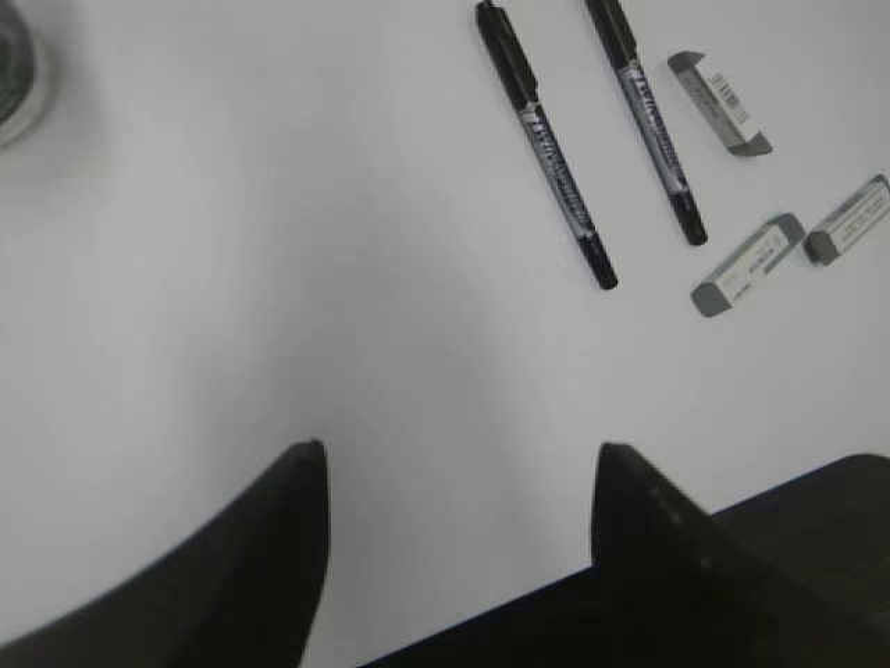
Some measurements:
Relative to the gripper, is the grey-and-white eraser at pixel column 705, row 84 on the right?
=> Yes
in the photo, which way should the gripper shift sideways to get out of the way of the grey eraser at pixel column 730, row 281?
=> Left
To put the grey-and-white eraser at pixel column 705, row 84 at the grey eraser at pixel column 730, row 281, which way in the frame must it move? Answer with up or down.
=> Down
